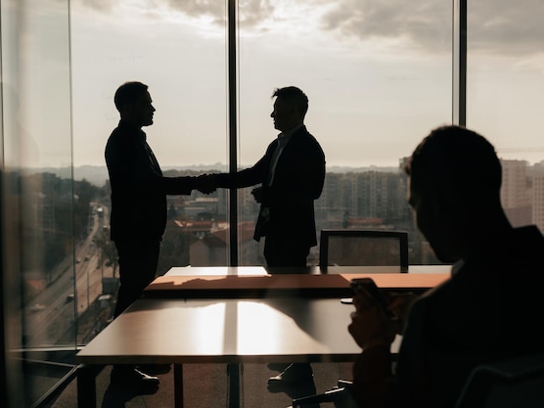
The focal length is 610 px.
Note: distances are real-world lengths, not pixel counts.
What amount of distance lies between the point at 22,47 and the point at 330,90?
86.7 inches

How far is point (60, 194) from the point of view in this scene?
336cm

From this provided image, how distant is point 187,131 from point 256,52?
2.45ft

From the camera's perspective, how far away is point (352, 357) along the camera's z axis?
5.13ft

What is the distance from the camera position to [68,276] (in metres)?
3.52

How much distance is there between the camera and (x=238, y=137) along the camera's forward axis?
4.33 m

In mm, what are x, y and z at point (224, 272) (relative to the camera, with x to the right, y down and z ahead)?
(-224, 323, 2874)

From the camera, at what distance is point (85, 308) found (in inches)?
154

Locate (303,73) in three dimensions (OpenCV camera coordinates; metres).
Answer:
(0.23, -0.94, 4.38)

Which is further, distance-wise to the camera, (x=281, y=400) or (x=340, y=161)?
(x=340, y=161)

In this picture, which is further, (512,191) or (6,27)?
(512,191)

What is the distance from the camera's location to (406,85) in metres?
4.44

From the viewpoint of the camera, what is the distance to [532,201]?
4467mm

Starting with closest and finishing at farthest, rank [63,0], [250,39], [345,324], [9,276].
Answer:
[345,324] → [9,276] → [63,0] → [250,39]

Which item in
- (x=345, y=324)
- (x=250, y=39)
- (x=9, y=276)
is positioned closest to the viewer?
(x=345, y=324)

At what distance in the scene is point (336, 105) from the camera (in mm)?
4405

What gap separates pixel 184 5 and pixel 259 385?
8.45 feet

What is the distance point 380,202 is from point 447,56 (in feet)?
3.90

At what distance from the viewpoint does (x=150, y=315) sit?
2.02 metres

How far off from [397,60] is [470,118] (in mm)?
701

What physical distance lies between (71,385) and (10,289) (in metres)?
1.04

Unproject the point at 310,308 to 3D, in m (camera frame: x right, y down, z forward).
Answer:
(0.13, 0.36, 2.12)

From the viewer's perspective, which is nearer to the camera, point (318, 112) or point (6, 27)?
point (6, 27)
